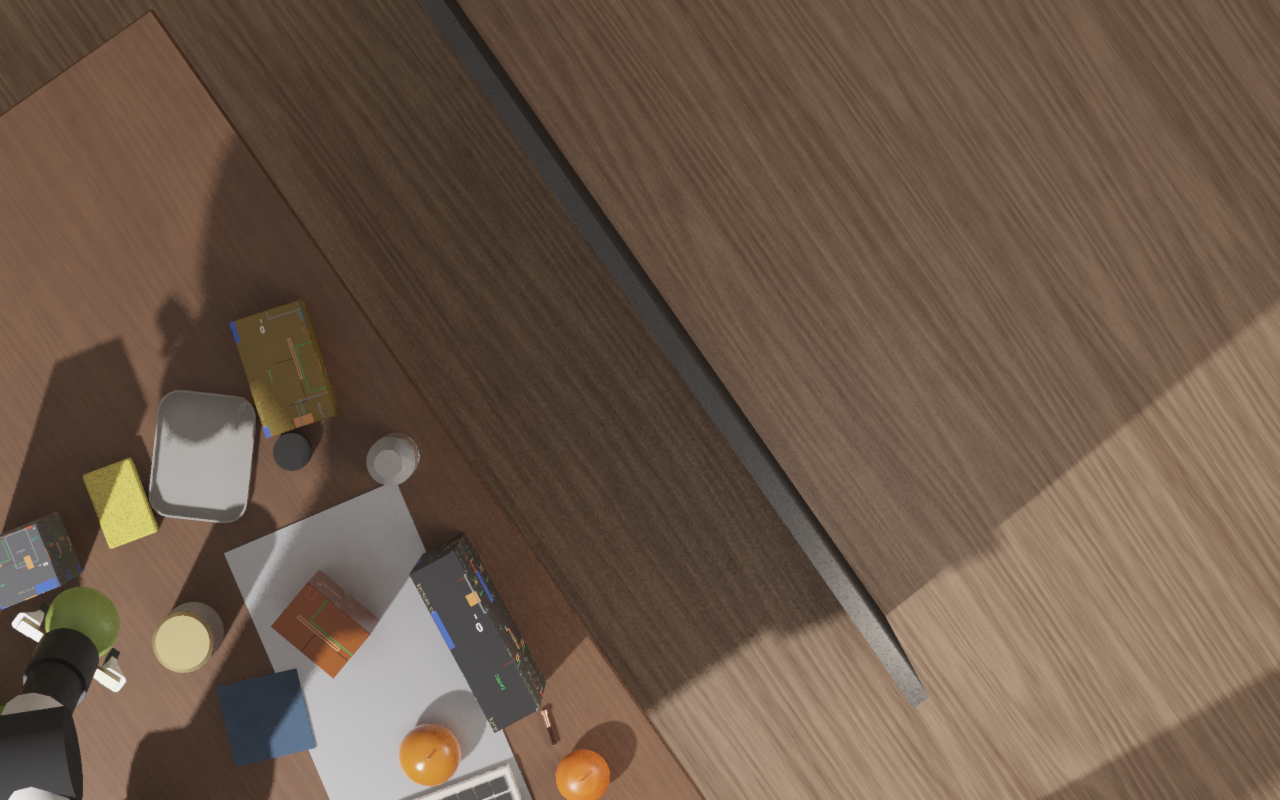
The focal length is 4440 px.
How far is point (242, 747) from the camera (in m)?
4.88
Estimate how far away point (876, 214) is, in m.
5.52
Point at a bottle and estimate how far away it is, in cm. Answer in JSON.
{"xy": [392, 459], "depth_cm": 473.8}
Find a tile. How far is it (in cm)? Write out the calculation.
Location: (265, 717)
Edges: (256, 677), (275, 757)
Span in pixels = sqrt((275 - 256)^2 + (757 - 677)^2) = 82 px
Actual span: about 9.0 cm
Distance = focal length * actual span / span in pixels = 4440 * 9.0 / 82 = 487.3 cm
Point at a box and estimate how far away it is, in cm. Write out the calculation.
Location: (35, 559)
Edges: (17, 527), (43, 592)
Span in pixels = sqrt((43 - 17)^2 + (592 - 527)^2) = 70 px
Actual span: about 7.4 cm
Distance = focal length * actual span / span in pixels = 4440 * 7.4 / 70 = 469.4 cm
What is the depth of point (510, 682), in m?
4.62
